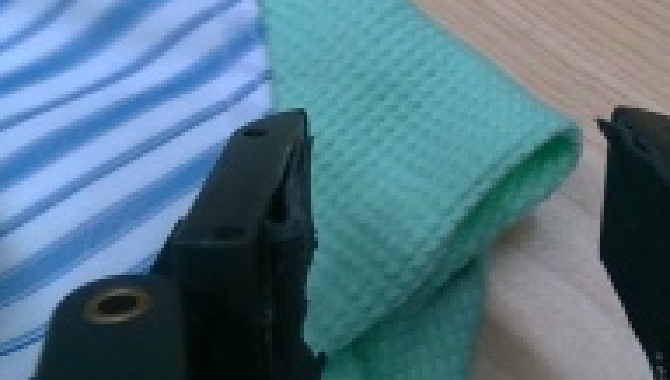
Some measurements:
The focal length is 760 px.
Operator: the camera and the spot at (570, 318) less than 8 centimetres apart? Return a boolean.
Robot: false
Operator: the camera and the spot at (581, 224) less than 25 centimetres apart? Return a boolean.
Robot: true
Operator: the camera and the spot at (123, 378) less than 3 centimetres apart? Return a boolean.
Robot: false
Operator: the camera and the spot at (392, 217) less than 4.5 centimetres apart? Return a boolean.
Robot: false
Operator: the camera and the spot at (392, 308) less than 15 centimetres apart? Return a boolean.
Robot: true
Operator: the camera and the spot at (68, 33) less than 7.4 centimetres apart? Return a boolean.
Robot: false
